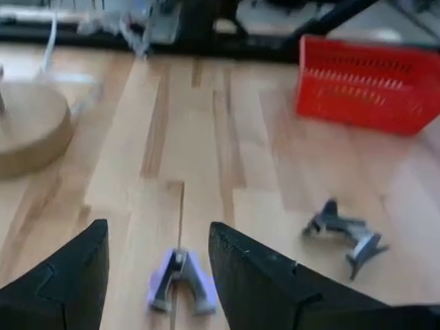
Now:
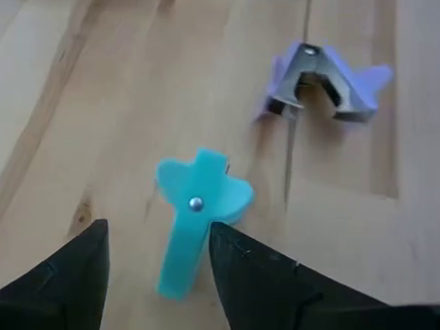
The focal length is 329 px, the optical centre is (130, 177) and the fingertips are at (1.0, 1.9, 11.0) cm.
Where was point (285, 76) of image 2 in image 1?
[161, 283]
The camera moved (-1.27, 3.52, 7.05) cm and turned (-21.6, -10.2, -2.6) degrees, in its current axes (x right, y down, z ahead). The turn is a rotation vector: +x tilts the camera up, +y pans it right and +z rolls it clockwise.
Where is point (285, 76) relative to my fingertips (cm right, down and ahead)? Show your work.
In image 1: (161, 283)
Lens distortion: small
Corrected for the turn = (161, 283) rotated by (21.6, 10.2, 2.6) degrees = (217, 159)
Shift in y = 159 - 76 = 83 px
Pixels from centre = 159 - 177 = -18 px
Depth = (focal length * move down - pixels from centre * move ahead) / shift = (329 * 3.52 - (-18) * 7.05) / 83 = (1158.08 - (-126.9)) / 83 = 1284.98 / 83 = 15.5 cm
Right of the camera = (x - centre x) * depth / focal length = (285 - 130) * 15.5 / 329 = 7.3 cm
Down from the camera = (y - centre y) * depth / focal length = (76 - 177) * 15.5 / 329 = -4.8 cm
Offset = (right, down, depth) - fingertips = (7.3, -4.8, 15.5) - (1.0, 1.9, 11.0) = (6.3, -6.7, 4.5) cm
Would closing now pinch that exact spot? no
